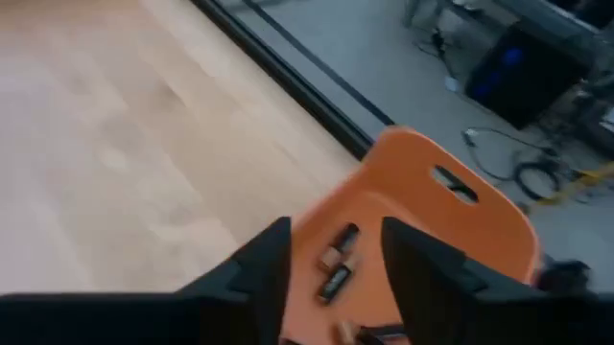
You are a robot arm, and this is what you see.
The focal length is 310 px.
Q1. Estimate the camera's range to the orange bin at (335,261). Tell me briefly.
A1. The depth is 10.0 inches.

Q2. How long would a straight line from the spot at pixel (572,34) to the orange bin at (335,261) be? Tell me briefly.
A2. Somewhere around 96.4 inches.

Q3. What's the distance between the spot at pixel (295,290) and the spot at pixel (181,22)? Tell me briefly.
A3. Around 14.1 inches.

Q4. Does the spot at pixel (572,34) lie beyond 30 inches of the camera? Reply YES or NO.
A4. YES.

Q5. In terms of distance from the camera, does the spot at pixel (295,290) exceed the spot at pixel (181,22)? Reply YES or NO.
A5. NO.

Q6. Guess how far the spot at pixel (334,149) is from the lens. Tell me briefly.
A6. Around 13.3 inches.

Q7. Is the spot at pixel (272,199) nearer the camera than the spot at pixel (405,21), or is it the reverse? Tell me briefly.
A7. The spot at pixel (272,199), I think.

